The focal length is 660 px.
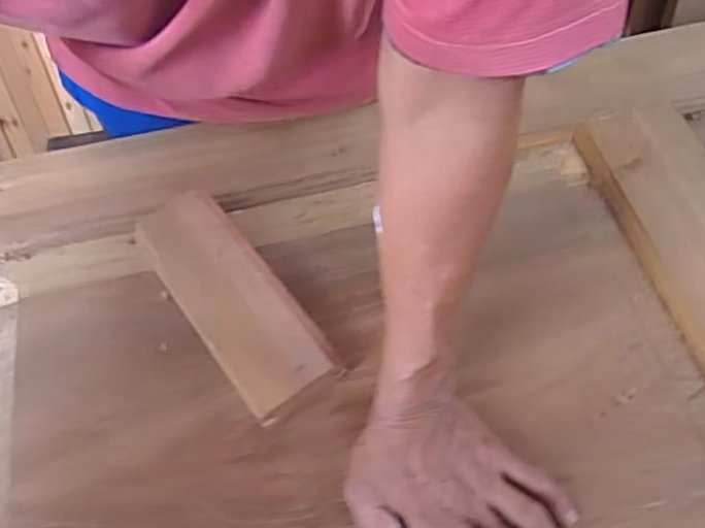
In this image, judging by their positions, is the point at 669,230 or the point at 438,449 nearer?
the point at 438,449

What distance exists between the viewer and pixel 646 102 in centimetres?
68.4

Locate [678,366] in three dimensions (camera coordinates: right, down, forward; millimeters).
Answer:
(270, 85, 547)

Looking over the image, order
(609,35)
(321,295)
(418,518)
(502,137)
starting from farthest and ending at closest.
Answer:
(321,295) → (418,518) → (502,137) → (609,35)

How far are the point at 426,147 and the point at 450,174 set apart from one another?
0.070 feet

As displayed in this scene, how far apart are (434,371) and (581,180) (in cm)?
30.6

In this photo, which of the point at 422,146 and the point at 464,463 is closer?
the point at 422,146

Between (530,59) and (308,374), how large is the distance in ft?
0.967

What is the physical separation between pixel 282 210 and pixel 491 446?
300 mm

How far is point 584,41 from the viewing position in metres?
0.324

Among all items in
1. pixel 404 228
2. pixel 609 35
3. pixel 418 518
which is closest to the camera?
pixel 609 35

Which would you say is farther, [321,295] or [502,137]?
[321,295]

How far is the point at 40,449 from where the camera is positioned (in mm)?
518

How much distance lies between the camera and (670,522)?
0.480 meters

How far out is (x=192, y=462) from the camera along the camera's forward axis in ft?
1.701

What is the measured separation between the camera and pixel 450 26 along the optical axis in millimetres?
305

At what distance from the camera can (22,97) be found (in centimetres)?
122.2

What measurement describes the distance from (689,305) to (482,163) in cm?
29.9

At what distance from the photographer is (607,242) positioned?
24.15 inches

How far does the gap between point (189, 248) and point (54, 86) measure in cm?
82.6

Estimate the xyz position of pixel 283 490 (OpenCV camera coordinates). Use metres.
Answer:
(-0.052, 0.172, 0.502)

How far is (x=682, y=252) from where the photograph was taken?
1.945 ft

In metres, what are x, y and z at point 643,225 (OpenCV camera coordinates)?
(0.266, -0.035, 0.605)
